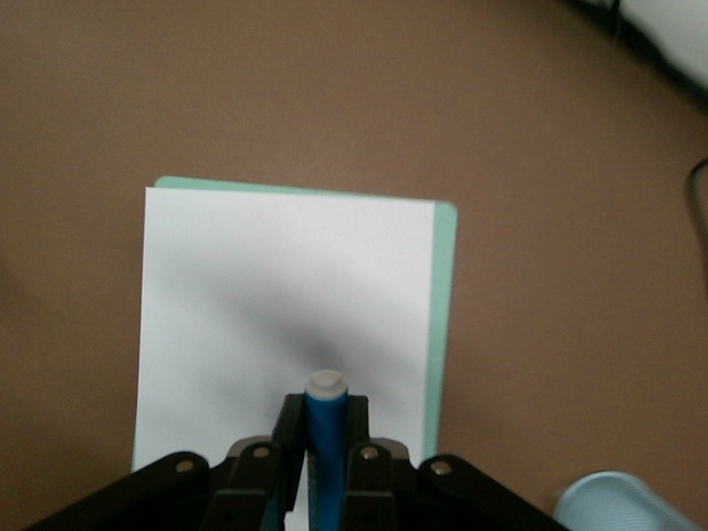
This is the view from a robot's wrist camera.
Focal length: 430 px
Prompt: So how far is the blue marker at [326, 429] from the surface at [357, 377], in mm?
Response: 168 millimeters.

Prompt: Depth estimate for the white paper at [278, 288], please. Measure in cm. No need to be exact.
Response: 31 centimeters.

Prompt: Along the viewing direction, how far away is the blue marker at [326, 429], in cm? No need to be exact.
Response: 15 centimeters.

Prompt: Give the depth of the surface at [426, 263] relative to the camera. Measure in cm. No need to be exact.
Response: 32 centimeters.

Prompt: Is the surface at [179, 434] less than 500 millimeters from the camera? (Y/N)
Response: Y.

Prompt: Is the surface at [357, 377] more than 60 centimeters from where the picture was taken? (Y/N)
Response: N.

